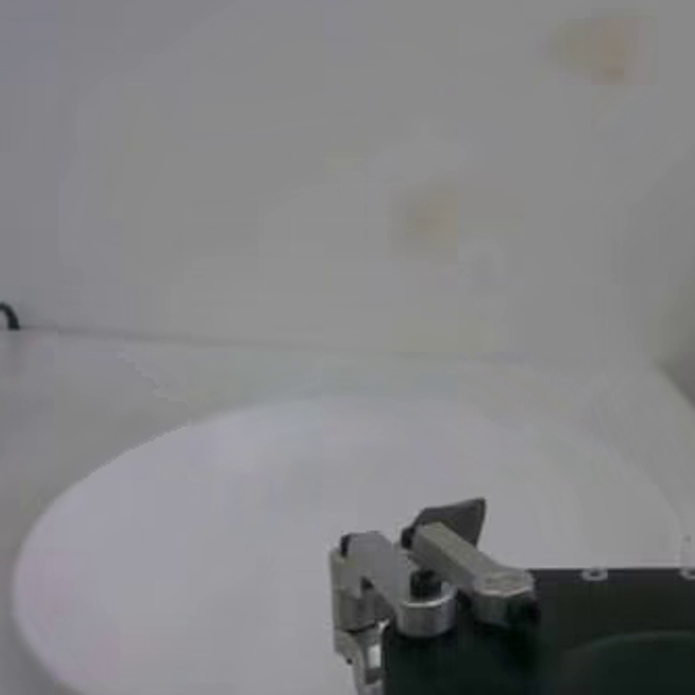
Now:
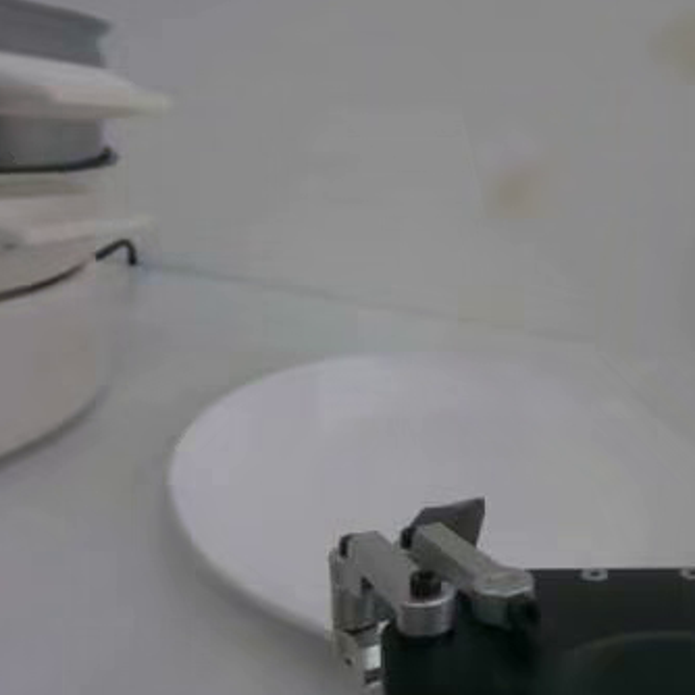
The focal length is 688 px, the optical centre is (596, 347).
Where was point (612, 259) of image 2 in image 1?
[533, 271]
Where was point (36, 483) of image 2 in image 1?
out of view
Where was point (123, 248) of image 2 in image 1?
out of view
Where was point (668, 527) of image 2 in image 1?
[597, 553]
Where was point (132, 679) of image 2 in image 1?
out of view
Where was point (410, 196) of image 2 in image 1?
[311, 227]
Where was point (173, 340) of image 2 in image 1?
[50, 408]
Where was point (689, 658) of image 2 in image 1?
on the gripper
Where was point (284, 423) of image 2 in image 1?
[164, 490]
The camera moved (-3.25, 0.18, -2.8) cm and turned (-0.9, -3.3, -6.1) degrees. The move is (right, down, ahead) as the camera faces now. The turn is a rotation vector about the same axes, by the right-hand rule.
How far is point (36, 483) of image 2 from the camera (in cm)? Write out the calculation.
Same point in image 1: out of view, so can't triangulate
Depth ≈ 34.1 cm
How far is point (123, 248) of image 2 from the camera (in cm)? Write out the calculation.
Same point in image 1: out of view, so can't triangulate
Depth ≈ 67.4 cm
